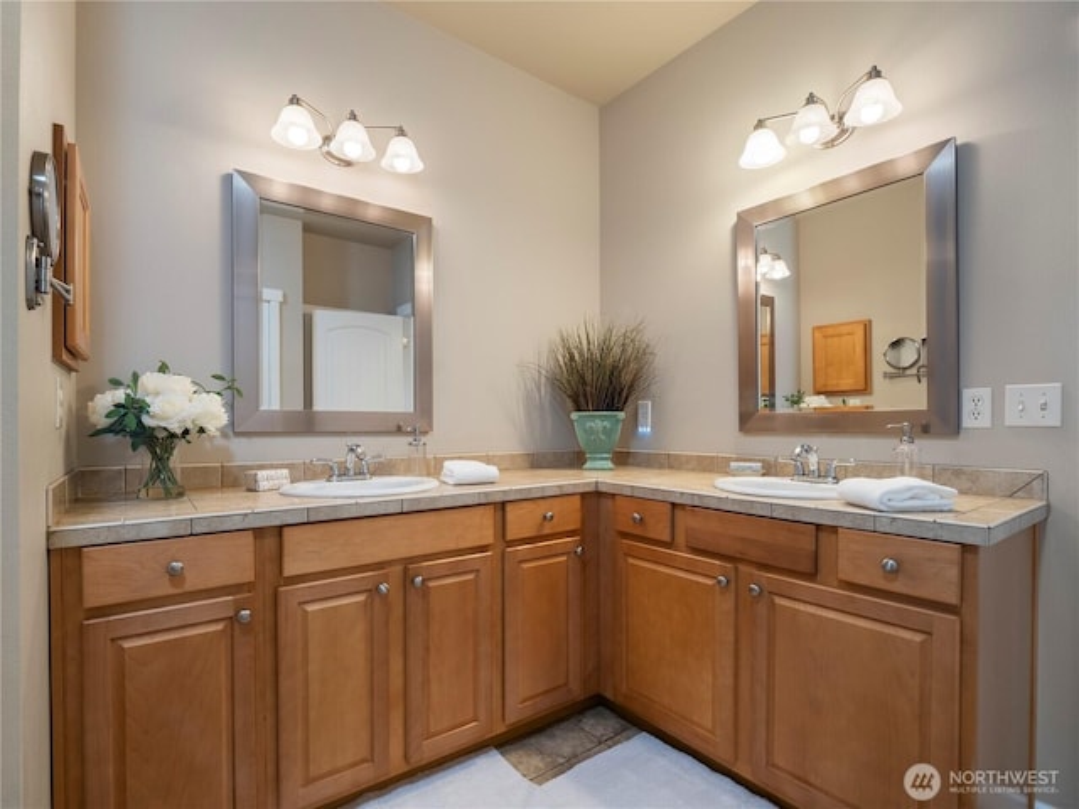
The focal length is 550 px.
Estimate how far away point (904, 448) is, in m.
1.622
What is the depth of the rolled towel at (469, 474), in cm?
182.3
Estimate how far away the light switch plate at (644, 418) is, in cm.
250.4
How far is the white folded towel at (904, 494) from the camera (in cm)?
124.4
